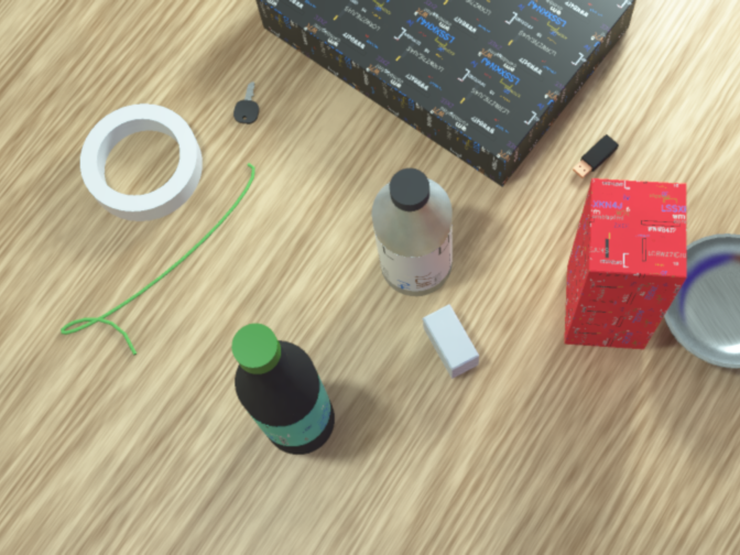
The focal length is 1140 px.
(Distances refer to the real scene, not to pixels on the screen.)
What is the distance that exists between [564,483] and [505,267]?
7.60 inches

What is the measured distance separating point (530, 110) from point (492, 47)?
0.228 feet

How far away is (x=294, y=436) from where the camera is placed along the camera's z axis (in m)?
0.877

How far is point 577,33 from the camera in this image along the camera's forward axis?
1.000 metres

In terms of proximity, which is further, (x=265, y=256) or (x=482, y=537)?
(x=265, y=256)

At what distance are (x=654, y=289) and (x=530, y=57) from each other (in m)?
0.281

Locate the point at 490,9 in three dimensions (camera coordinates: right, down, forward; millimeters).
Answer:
(108, -239, 1014)

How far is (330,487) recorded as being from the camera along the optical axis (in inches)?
36.90

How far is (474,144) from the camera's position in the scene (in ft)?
3.205

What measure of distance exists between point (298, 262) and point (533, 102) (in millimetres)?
247

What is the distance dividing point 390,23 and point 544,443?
393 mm

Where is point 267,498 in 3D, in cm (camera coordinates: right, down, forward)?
(-8.5, 18.2, 93.8)

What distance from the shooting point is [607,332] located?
3.012 ft

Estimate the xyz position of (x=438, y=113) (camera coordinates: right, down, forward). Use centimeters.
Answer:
(6.0, -14.2, 98.3)

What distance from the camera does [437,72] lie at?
997 mm

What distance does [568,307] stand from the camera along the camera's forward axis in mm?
939

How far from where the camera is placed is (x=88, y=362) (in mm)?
987

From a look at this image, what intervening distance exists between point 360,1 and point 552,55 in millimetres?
179

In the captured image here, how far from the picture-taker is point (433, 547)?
36.05 inches
